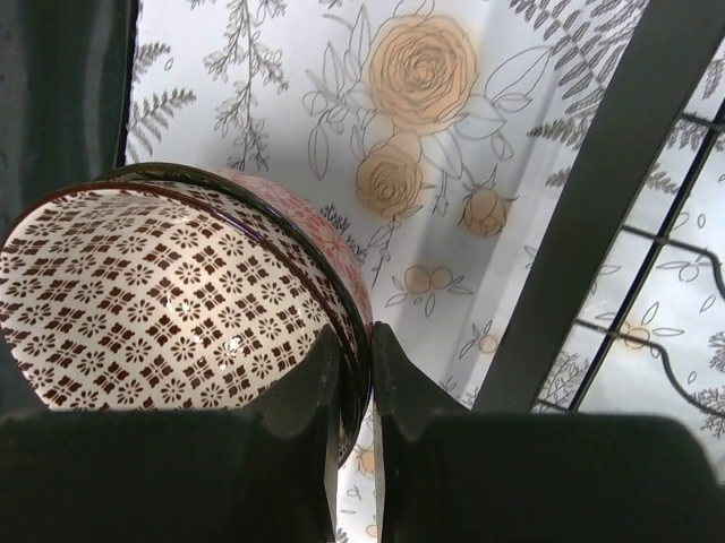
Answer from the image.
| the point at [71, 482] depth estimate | 3.0 centimeters |
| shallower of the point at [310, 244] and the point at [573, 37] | The point at [310, 244] |
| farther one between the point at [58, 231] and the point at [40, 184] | The point at [40, 184] |
